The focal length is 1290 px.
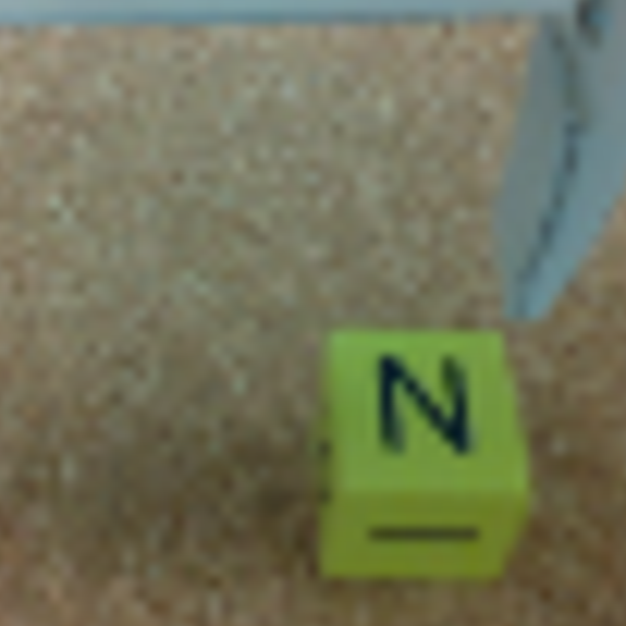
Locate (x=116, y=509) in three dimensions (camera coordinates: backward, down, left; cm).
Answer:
(-25.7, 3.9, 3.9)

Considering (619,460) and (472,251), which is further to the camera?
(472,251)

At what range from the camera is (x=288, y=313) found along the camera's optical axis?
0.29 meters

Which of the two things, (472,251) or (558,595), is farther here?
(472,251)

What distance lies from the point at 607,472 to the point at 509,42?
0.13 metres

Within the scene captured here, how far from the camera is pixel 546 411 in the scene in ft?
0.93

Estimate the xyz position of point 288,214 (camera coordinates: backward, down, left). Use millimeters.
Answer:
(-308, -24, 6)

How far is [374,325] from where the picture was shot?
11.49 inches

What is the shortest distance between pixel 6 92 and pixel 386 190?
0.10 meters

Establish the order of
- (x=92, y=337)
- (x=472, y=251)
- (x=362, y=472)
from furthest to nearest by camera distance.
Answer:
(x=472, y=251)
(x=92, y=337)
(x=362, y=472)

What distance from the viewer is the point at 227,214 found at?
30.6 cm

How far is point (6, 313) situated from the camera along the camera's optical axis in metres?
0.28

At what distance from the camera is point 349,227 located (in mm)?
308

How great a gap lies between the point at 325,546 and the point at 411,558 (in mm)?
16

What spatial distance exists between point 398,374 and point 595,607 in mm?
61

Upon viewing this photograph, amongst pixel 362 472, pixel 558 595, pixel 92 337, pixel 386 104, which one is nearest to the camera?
pixel 362 472

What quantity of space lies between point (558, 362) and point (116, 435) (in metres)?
0.10

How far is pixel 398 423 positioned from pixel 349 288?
6.7cm

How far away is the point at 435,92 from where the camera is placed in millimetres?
338

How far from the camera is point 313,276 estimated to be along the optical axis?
29.8 centimetres

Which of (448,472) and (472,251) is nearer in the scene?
(448,472)

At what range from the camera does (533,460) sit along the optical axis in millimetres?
275

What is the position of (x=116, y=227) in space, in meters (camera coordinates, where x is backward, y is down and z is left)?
(-0.300, -0.020, 0.046)
